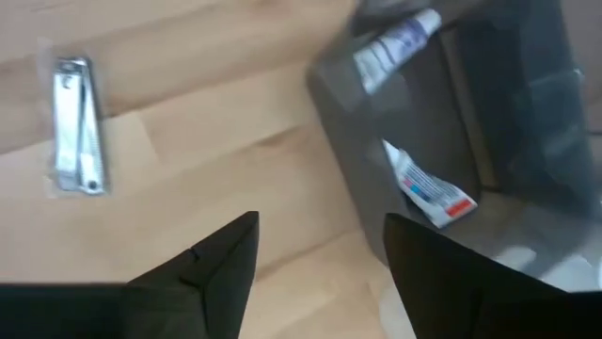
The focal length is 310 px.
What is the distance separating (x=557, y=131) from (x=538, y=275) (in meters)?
0.099

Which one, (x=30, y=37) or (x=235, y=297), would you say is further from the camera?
(x=30, y=37)

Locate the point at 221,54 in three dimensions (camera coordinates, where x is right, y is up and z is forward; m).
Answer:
(-0.051, 0.079, 0.204)

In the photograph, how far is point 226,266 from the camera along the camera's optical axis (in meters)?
0.070

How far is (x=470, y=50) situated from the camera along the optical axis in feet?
0.790

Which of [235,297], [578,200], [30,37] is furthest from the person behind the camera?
[578,200]

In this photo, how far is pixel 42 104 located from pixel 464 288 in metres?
0.225

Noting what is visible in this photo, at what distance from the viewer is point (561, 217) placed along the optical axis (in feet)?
0.745

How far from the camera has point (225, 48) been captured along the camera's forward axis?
0.204 meters

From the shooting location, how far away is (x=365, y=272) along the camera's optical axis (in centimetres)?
26.3

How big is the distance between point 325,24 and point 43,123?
19.3cm

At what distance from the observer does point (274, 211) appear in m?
0.230

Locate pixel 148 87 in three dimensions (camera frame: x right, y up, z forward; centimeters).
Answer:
(-9.6, 5.4, 19.3)

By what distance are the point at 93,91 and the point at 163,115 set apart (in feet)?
0.132

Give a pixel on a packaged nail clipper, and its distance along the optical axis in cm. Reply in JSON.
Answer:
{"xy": [77, 126], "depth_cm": 17.8}

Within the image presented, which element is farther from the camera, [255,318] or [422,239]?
[255,318]

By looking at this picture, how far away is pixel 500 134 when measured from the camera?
0.820 feet

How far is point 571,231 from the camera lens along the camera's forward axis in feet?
0.719
